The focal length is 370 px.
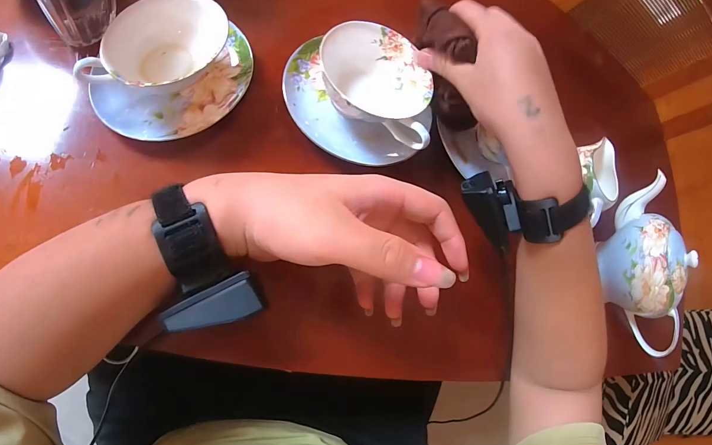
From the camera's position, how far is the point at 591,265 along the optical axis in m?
0.258

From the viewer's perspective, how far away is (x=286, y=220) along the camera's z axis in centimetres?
19.5

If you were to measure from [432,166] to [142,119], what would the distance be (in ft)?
0.889

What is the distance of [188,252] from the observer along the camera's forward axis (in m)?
0.193

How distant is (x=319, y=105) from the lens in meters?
0.328

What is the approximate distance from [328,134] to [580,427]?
13.72 inches

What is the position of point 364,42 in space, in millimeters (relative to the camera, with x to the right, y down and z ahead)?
(10, -170, 312)

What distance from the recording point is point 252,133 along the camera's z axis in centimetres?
31.0

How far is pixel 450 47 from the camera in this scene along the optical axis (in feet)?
0.866

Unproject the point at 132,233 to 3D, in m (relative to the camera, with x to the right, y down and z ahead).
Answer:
(-0.129, 0.003, 0.182)

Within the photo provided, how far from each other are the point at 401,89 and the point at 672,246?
1.230ft

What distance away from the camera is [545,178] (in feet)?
0.752

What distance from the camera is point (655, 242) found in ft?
1.065

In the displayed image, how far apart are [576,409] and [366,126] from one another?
343 millimetres

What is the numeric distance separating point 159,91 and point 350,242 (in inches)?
8.93

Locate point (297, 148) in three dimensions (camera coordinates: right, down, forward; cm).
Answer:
(-5.3, -6.8, 32.8)

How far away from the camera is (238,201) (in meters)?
0.198

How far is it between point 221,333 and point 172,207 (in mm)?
147
